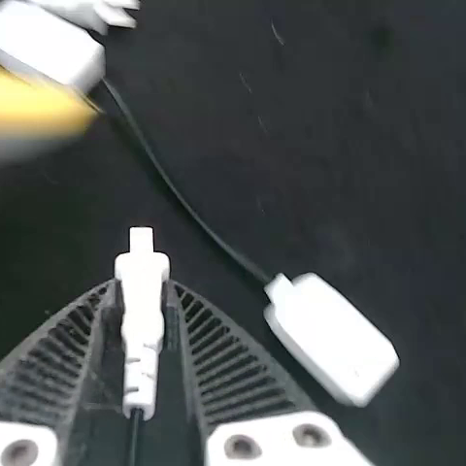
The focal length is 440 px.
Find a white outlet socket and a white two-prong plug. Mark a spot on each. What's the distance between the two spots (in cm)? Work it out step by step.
White outlet socket: pixel (331, 334), depth ~ 18.7 cm
White two-prong plug: pixel (142, 320), depth ~ 11.8 cm
Offset in the image plane ~ 7.8 cm
Depth offset = 18.7 - 11.8 = 6.9 cm
Straight-line distance = sqrt(offset in the image plane**2 + depth offset**2) = sqrt(7.8**2 + 6.9**2) = 10.4 cm
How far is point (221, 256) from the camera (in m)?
0.209
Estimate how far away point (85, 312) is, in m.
0.110
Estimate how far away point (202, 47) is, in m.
0.237
